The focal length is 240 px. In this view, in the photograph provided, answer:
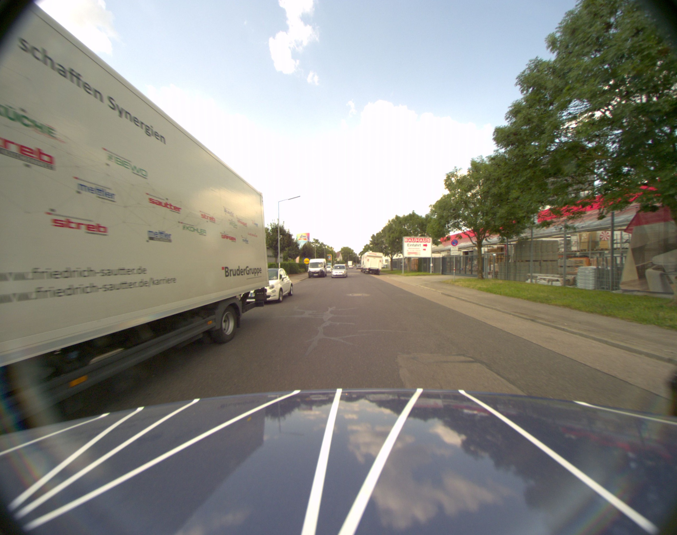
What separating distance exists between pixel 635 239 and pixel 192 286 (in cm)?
1730

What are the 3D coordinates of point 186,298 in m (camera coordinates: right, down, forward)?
(-2.25, 0.42, 3.48)

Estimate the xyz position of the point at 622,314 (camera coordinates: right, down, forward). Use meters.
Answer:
(8.60, 1.35, 7.24)

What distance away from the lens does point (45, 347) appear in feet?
6.06

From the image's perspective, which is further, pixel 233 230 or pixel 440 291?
pixel 440 291

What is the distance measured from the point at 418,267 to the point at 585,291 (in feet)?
102

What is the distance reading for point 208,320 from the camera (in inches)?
160

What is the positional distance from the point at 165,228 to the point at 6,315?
1769mm

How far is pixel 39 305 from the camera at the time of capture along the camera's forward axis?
1.82 m

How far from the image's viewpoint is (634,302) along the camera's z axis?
9.10 meters

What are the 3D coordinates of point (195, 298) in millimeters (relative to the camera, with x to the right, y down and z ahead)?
(-2252, 439, 3713)

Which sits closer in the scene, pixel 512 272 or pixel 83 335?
pixel 83 335

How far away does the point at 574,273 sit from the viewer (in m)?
16.8

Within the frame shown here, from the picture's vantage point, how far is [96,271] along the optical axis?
2253 mm

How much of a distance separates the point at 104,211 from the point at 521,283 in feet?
67.2

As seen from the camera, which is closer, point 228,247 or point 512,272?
point 228,247

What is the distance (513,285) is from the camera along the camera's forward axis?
15061 mm

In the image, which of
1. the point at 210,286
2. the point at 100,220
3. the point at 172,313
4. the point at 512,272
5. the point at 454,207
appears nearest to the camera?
the point at 100,220

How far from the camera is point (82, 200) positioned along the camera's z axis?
2181 millimetres

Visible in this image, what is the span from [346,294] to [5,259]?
1199 cm

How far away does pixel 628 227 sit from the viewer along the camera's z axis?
36.2 feet

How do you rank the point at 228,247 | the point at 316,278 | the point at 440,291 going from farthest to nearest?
the point at 316,278 → the point at 440,291 → the point at 228,247

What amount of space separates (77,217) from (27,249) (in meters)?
0.46
